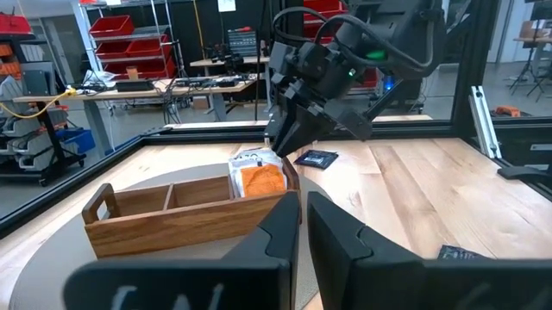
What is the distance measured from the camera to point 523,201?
0.37 metres

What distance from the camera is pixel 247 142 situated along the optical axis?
651 mm

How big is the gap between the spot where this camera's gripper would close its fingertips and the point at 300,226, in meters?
0.25

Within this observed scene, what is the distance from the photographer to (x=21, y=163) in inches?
93.98

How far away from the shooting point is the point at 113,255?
0.31 metres

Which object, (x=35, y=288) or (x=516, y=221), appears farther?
(x=516, y=221)

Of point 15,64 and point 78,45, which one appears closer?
point 15,64

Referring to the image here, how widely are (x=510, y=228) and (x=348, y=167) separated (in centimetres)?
23.7

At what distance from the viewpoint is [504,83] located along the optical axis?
3.68m

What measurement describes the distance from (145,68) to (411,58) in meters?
4.79

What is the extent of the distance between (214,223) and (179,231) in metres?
0.04

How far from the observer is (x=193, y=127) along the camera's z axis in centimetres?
77.4

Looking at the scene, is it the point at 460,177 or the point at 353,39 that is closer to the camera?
the point at 353,39

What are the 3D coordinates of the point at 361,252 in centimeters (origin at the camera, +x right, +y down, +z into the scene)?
(1.8, 2.1, 6.1)

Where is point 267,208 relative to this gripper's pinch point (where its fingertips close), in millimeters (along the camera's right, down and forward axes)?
(-23, 42, 225)

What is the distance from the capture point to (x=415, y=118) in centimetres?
72.5

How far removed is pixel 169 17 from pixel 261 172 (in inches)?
184.85

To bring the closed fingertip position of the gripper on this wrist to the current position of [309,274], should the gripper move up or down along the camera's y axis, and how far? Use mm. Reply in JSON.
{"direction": "down", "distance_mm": 98}

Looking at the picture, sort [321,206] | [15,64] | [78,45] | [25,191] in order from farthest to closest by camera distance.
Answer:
[78,45] → [25,191] → [15,64] → [321,206]

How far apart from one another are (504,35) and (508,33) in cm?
4.3

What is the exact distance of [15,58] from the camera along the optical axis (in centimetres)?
216.1

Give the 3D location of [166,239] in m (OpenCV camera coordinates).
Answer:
(-0.128, 0.095, 0.320)

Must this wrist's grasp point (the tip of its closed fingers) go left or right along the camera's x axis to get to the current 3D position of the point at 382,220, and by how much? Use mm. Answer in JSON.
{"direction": "right", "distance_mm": 120}

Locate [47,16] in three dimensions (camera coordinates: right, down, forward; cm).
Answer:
(-339.8, -208.1, 408.2)

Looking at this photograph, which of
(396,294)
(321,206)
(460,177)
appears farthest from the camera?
(460,177)

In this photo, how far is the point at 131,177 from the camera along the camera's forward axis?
514mm

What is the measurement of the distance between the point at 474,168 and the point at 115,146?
3008mm
